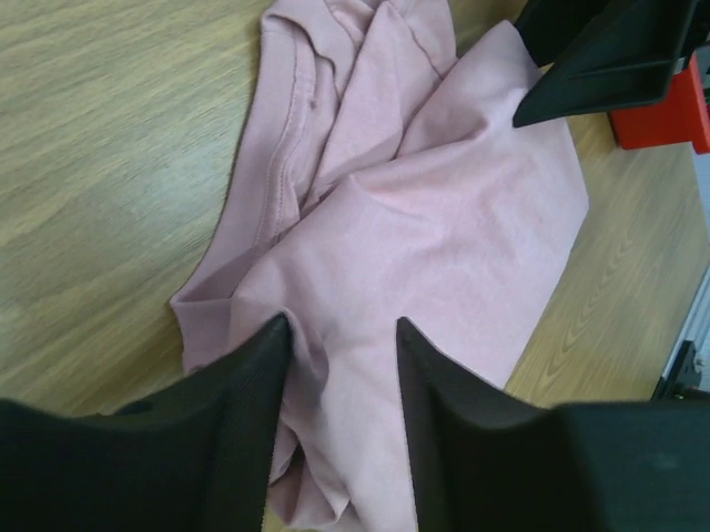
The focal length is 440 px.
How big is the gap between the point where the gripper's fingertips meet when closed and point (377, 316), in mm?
53

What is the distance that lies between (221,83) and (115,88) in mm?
44

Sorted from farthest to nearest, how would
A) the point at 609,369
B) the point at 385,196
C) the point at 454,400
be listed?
the point at 609,369 → the point at 385,196 → the point at 454,400

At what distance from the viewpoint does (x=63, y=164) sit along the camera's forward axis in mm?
157

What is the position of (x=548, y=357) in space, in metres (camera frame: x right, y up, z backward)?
(0.161, -0.073, -0.364)

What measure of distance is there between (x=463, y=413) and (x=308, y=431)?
11.2cm

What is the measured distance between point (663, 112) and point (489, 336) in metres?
0.310

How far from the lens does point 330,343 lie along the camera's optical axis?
0.179m

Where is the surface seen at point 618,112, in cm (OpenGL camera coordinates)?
(25.4, 15.5, -42.0)

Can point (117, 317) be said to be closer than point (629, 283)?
Yes

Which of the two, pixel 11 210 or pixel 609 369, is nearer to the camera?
pixel 11 210

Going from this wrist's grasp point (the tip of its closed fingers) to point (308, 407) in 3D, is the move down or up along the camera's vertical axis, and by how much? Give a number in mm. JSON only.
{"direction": "down", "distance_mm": 34}

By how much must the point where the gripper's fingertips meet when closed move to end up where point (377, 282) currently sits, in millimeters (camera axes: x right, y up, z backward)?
(16, 14, -54)

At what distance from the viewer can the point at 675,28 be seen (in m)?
0.215

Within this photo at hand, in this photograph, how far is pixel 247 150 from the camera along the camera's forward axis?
19.9cm

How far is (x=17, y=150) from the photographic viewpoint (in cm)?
14.9

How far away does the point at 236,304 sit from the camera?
0.547 feet

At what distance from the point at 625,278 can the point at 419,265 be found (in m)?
0.347

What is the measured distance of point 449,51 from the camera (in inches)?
10.29

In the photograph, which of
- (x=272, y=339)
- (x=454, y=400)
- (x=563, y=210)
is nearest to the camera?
(x=454, y=400)

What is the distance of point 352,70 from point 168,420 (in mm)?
214

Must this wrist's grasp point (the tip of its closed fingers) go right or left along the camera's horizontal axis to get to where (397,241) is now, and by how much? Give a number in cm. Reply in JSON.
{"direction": "right", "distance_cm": 2.6}

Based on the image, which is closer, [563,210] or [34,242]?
[34,242]

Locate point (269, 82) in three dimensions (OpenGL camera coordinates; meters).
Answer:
(-0.042, 0.088, -0.202)

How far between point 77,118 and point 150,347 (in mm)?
92

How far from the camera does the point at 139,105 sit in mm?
173

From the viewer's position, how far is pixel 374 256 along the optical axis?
20.5 cm
